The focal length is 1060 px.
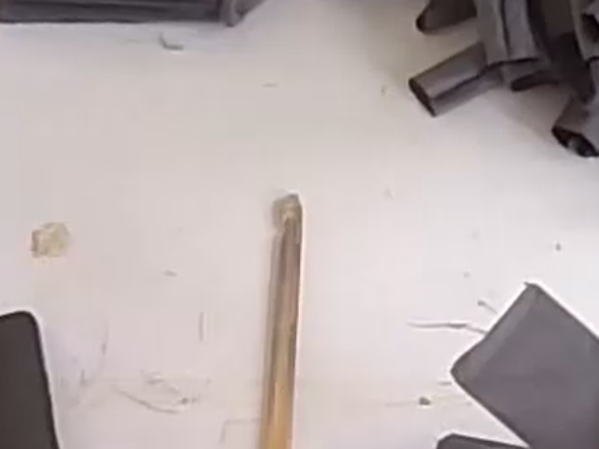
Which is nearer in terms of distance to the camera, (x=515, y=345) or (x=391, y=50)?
(x=515, y=345)

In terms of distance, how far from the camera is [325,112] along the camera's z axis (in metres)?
0.693

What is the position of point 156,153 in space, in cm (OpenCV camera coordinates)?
(-8.8, -4.5, 69.6)

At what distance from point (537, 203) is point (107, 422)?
27.9cm

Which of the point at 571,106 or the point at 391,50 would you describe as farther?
the point at 391,50

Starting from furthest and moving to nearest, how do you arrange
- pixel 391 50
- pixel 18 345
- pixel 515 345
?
1. pixel 391 50
2. pixel 18 345
3. pixel 515 345

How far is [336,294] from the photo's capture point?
0.618 m

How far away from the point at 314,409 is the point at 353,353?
39 millimetres

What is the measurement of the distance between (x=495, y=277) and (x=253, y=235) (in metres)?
0.148

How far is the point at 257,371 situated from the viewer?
59.9 centimetres

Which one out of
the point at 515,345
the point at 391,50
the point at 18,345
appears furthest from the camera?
the point at 391,50

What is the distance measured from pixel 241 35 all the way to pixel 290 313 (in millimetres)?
216

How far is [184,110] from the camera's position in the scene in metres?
0.709

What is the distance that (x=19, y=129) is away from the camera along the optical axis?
71.1 centimetres

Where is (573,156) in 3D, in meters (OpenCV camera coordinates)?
(0.172, -0.043, 0.649)

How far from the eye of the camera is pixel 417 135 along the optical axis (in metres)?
0.675

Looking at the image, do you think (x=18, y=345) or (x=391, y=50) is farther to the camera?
(x=391, y=50)

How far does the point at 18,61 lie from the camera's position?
2.417 ft

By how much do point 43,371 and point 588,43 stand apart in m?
0.362

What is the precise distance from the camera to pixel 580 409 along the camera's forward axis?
0.346 m

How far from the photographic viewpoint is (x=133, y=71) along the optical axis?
731mm

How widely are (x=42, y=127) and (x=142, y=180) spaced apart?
0.077 m

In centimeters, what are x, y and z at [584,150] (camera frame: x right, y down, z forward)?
(17.8, -4.7, 64.6)
